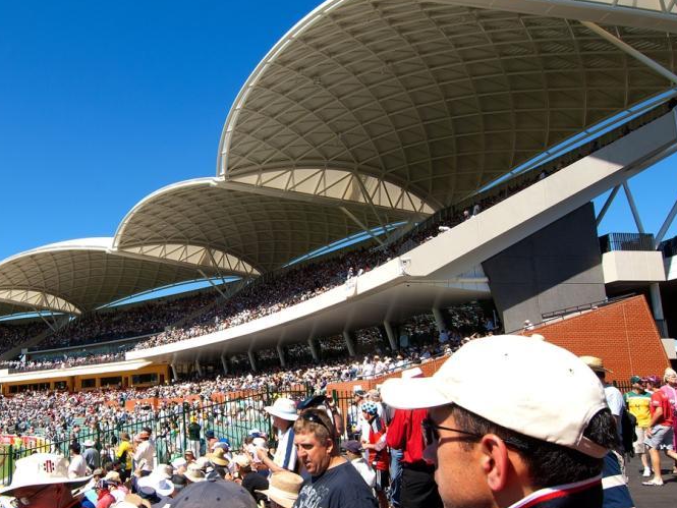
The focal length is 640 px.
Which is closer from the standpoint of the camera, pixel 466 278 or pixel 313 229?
pixel 466 278

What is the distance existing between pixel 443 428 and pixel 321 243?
148ft

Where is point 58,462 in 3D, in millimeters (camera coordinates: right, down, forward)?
(-1373, 1027, 2923)

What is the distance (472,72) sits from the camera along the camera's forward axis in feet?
92.7

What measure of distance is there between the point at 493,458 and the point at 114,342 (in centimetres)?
5499

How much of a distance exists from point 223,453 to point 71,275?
47227 mm

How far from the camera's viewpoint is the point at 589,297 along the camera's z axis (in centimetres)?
2646

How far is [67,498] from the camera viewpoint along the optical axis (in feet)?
9.37

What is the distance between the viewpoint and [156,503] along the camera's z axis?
5.35 meters

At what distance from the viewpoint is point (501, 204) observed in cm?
2618

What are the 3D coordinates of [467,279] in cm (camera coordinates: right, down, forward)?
(513, 110, 2716)

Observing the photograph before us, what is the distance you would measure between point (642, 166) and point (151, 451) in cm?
2331

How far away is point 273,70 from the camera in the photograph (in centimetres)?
2528

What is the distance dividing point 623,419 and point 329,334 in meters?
33.4

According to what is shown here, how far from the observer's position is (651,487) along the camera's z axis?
10.2m

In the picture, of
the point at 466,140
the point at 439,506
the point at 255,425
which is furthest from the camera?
the point at 466,140

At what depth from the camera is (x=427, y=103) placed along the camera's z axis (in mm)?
30255

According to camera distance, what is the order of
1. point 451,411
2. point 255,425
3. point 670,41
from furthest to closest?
1. point 670,41
2. point 255,425
3. point 451,411

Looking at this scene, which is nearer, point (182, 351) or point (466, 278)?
point (466, 278)

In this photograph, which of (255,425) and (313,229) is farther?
(313,229)

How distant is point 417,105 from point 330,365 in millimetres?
14426

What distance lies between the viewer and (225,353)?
45.9 meters

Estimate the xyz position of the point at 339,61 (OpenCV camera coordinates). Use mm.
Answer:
(-75, -7349, 25527)
